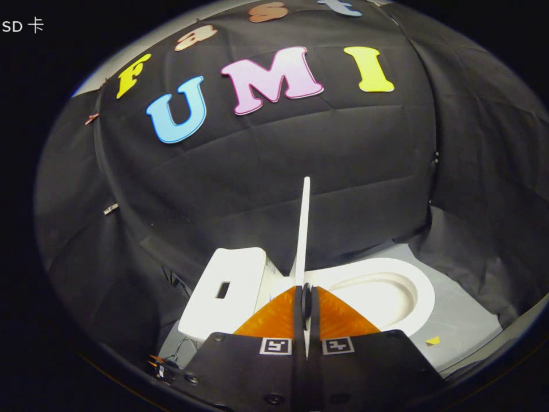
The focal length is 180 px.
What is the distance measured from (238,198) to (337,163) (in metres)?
0.49

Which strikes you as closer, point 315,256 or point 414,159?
point 414,159

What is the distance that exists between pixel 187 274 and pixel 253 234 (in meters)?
0.74

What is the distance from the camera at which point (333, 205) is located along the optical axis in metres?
0.88

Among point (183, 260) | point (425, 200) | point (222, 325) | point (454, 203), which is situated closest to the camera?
point (222, 325)

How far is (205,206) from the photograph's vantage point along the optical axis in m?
0.91

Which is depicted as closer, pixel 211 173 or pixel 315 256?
pixel 211 173

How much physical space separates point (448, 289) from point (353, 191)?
0.82 metres

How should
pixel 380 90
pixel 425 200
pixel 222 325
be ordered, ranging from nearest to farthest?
1. pixel 222 325
2. pixel 380 90
3. pixel 425 200

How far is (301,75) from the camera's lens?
55.1cm

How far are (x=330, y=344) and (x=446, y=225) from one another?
1.22 metres

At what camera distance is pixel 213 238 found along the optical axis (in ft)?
3.39

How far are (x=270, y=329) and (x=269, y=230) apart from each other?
902 mm

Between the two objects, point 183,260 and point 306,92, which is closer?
point 306,92

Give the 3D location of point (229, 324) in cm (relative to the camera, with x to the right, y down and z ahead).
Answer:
(-12.2, 31.1, 33.2)

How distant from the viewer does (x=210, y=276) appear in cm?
52.4

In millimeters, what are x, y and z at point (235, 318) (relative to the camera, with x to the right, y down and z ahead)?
(-108, 298, 349)

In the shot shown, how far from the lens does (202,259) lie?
3.781 ft

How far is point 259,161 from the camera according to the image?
30.46 inches

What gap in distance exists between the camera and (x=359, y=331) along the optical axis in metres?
0.07

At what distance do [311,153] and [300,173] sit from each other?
11.1 centimetres

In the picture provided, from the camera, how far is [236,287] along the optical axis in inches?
17.98

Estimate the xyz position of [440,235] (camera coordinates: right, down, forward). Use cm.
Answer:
(104.0, 22.1, 80.5)
